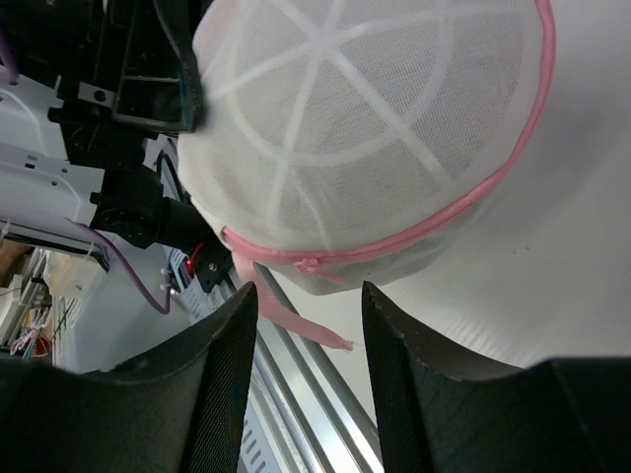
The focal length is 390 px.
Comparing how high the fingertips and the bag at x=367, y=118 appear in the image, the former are lower.
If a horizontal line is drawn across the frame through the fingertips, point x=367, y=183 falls above it.
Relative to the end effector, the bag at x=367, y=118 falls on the right.
